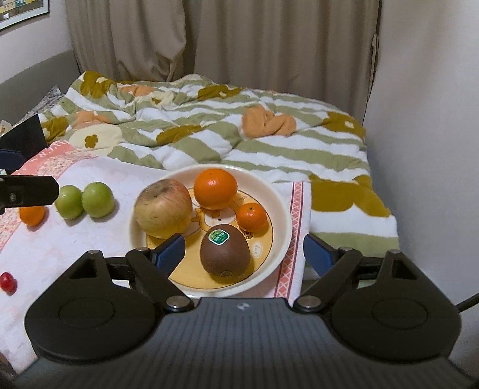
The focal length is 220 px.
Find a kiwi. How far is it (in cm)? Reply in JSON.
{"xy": [225, 255], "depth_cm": 21.4}
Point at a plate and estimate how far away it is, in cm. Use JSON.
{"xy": [268, 245], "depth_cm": 26.6}
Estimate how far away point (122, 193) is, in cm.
32.9
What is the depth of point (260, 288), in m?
0.226
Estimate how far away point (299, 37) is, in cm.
105.0
